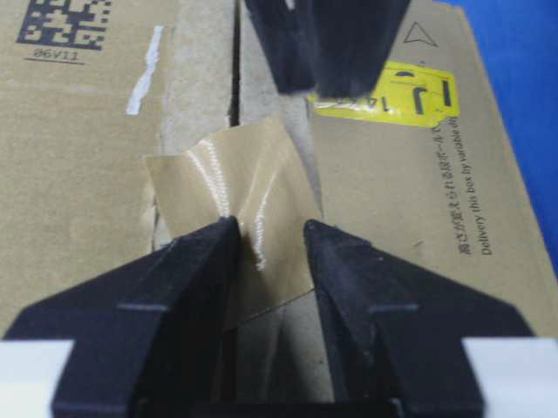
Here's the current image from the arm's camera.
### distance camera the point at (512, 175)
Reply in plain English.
Looks like 7.9 in.

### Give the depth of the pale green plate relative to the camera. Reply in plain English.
I can't tell, because I don't see any pale green plate.

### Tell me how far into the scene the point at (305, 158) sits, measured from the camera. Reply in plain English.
Around 7.5 in.

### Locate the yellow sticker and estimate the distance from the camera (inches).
(384, 96), 8.4 in

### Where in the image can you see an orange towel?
I don't see an orange towel.

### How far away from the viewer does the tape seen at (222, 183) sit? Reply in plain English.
It's about 7.0 in away.

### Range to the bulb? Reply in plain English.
I can't spot any bulb.

